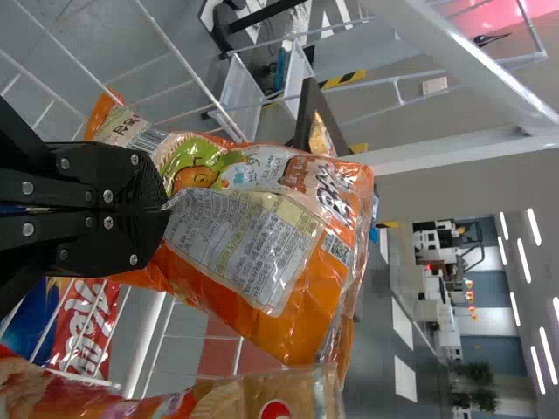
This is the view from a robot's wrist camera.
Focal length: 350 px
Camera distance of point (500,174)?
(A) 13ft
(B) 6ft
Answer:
(B) 6ft
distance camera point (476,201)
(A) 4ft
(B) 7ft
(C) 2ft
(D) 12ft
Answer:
(B) 7ft
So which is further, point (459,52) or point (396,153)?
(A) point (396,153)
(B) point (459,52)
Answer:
(A) point (396,153)
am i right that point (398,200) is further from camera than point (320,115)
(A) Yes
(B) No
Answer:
(A) Yes
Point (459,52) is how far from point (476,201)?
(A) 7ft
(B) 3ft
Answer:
(A) 7ft
